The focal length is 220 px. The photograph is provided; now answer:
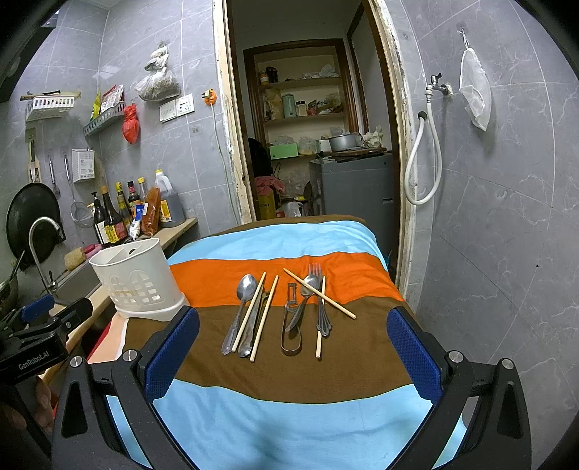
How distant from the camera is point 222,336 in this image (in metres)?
0.28

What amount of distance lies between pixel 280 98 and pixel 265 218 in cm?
119.4

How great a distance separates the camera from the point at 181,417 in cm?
15.7

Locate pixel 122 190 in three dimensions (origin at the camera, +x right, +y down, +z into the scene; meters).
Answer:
(-0.861, -0.273, 0.876)

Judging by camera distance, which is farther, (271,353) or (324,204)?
(324,204)

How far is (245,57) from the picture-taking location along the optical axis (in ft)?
5.10

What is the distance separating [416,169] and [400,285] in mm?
610

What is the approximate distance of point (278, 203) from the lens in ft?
6.39

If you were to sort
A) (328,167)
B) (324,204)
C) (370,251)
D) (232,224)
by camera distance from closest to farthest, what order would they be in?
(370,251), (232,224), (328,167), (324,204)

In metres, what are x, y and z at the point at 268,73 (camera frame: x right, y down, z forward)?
(-0.216, -1.651, 1.678)

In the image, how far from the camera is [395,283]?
1.11 metres

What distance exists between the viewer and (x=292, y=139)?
6.602ft

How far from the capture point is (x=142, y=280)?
0.29 metres

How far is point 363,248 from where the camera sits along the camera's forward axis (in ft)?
1.55

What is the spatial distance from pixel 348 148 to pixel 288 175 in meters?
0.76

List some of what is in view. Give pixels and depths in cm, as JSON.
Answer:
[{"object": "peeler", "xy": [283, 331], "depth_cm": 27.6}, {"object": "fork", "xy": [320, 304], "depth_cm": 31.2}, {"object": "spoon", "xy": [241, 307], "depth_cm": 33.5}]

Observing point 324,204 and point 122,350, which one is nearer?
point 122,350

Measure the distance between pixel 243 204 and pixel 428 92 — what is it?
863 mm
